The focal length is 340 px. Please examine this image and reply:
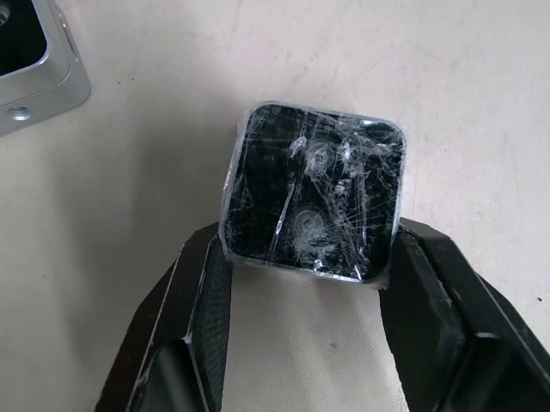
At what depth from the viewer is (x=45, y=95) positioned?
10.5 centimetres

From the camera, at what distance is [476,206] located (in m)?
0.12

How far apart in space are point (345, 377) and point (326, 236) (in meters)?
0.05

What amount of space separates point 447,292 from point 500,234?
0.07 meters

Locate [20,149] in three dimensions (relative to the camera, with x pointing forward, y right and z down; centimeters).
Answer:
(11.3, -8.4, -1.8)

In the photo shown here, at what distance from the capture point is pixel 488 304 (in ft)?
0.20

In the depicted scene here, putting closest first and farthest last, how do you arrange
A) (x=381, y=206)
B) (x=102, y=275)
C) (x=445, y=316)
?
(x=445, y=316) < (x=381, y=206) < (x=102, y=275)

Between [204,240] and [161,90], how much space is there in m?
0.07

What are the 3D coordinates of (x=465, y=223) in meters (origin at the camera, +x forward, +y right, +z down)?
(0.116, 0.066, 0.007)

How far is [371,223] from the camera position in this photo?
8.1cm

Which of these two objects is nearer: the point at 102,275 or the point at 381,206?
the point at 381,206

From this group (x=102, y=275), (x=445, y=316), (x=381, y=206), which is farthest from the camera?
(x=102, y=275)

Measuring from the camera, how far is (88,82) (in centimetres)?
11.9

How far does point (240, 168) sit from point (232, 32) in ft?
0.24

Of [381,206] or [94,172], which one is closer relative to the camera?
[381,206]

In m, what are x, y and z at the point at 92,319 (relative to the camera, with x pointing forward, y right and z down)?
(0.100, -0.053, 0.035)

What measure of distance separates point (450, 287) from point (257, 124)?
58 mm

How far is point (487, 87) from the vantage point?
0.13 m

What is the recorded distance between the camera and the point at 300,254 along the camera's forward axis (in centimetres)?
8.1

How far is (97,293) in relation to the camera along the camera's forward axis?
102mm

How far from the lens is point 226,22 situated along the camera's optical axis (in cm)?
13.3

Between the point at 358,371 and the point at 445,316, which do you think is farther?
the point at 358,371

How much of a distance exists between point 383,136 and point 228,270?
5.2 cm
